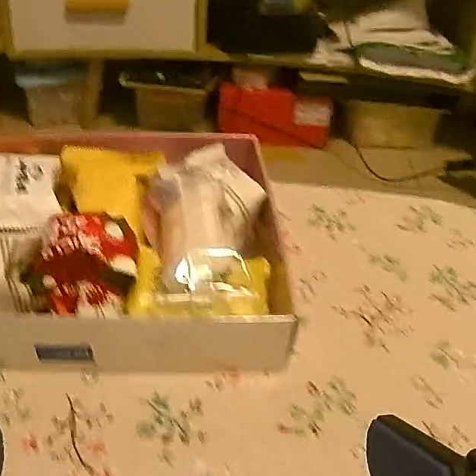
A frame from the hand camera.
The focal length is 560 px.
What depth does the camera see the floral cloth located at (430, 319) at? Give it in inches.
13.9 in or so.
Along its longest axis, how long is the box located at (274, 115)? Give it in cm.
My estimate is 22.7 cm.
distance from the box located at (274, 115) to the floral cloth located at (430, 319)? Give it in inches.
Approximately 32.1 in.
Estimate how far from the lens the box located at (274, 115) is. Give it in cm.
That's 107.8 cm.
